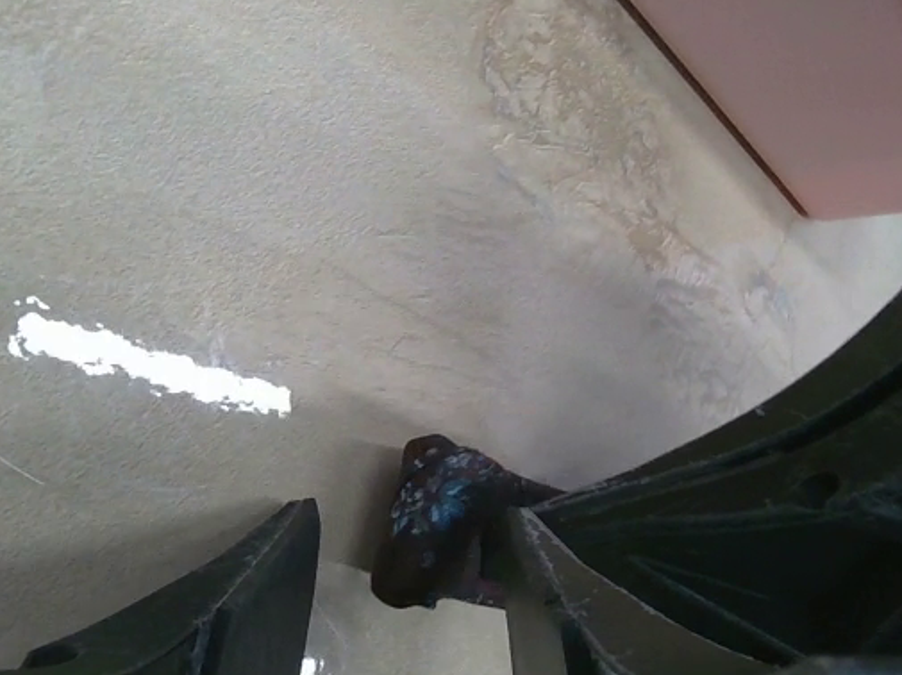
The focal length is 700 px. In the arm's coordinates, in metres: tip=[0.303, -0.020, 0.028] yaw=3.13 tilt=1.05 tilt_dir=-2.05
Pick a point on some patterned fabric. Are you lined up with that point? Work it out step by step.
Patterned fabric: at (454, 490)
Spot straight below the gripper: (408, 520)
Gap right in the image ≈ 0.007 m
Gap up in the image ≈ 0.007 m
Image right, in the arm's axes = (cos(yaw), sin(yaw)) = (cos(3.13), sin(3.13)) = (-1.000, 0.012)
Image up, in the arm's axes = (-sin(yaw), cos(yaw)) = (-0.012, -1.000)
Move = gap right × image right + gap up × image up = 0.007 × (-1.000, 0.012) + 0.007 × (-0.012, -1.000) = (-0.007, -0.007) m
Goal = tip + move = (0.303, -0.020) + (-0.007, -0.007) = (0.296, -0.027) m
Distance to move = √((-0.007)² + (-0.007)²) = 0.010 m
Lined up (within 0.02 m)? 0.010 < 0.02, so yes
